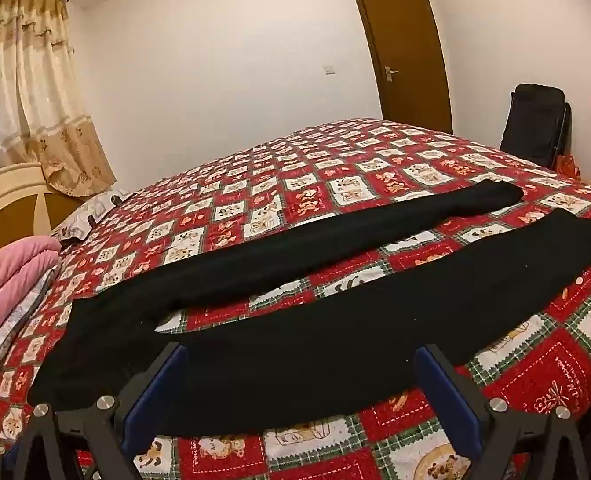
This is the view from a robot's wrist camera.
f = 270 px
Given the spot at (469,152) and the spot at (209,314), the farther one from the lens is the spot at (469,152).
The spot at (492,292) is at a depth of 20 centimeters.
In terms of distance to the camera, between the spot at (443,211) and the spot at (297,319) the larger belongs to the spot at (443,211).
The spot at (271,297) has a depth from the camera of 33 centimeters.
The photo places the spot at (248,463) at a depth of 16 centimeters.
